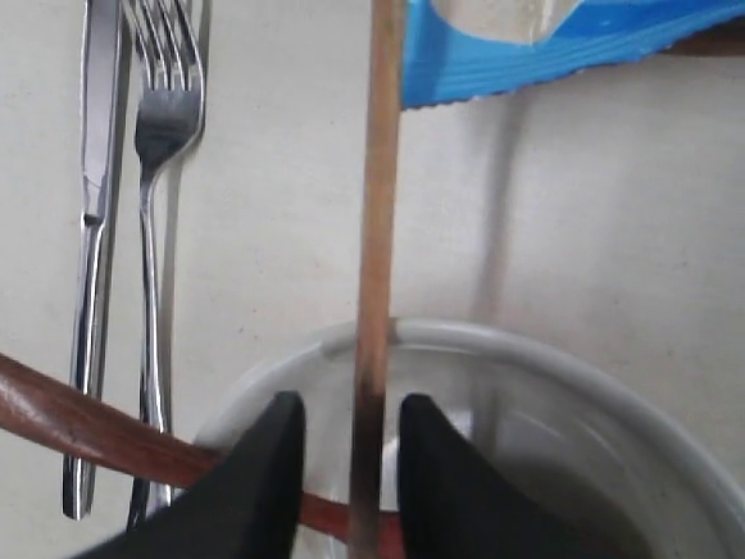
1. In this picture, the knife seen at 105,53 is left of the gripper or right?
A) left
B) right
A)
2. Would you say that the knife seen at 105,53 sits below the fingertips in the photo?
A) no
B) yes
A)
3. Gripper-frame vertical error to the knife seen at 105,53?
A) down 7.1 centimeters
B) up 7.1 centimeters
B)
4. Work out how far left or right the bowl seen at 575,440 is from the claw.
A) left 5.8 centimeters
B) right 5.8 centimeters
B)
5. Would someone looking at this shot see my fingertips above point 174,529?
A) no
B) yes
B)
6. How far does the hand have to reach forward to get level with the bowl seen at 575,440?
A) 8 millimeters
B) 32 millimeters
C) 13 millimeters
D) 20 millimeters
B)
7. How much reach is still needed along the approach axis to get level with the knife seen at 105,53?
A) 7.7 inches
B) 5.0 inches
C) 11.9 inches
B)
